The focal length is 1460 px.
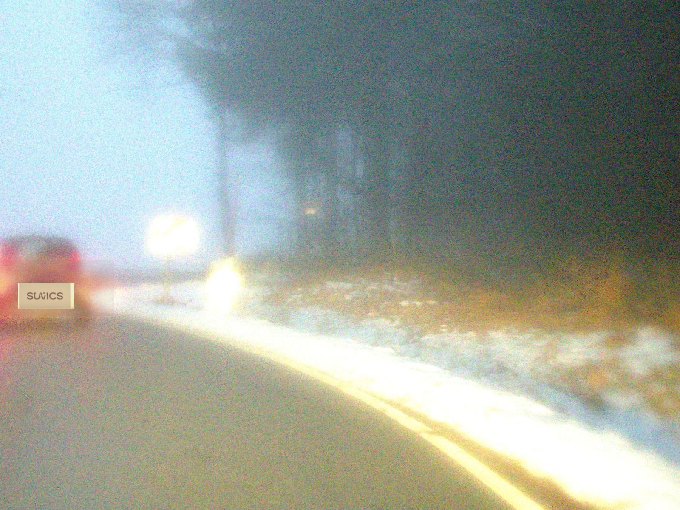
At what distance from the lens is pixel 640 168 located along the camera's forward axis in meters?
19.7

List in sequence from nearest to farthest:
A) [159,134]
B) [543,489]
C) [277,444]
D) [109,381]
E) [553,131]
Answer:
[543,489] → [277,444] → [109,381] → [553,131] → [159,134]

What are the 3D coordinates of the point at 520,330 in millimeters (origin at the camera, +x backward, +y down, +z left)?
(-20061, 1038, -2494)

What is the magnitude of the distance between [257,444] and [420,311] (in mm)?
13028

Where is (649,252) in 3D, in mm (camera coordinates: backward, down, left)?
(-19468, -31, -4148)

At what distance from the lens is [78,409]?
12119mm

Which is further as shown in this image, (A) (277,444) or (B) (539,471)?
(A) (277,444)

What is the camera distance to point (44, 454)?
10.00 meters

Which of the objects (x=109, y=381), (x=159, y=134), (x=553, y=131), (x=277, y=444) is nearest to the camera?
(x=277, y=444)

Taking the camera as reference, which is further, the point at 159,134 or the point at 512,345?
the point at 159,134

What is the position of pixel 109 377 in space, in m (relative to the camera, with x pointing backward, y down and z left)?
(-14.65, 1.22, 2.31)

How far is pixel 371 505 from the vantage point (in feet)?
25.8

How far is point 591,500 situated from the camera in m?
7.72

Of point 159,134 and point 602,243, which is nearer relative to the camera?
point 602,243

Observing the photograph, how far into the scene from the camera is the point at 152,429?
1089 cm

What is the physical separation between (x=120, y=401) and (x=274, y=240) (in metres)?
12.8

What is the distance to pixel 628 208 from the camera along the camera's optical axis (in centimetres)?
2011

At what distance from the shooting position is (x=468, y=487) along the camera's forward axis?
8472 mm

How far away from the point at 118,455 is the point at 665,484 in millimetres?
3806

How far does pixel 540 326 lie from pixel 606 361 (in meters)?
3.55

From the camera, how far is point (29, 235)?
819 inches

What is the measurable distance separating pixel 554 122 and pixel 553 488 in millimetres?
14836

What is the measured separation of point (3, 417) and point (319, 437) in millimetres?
2960
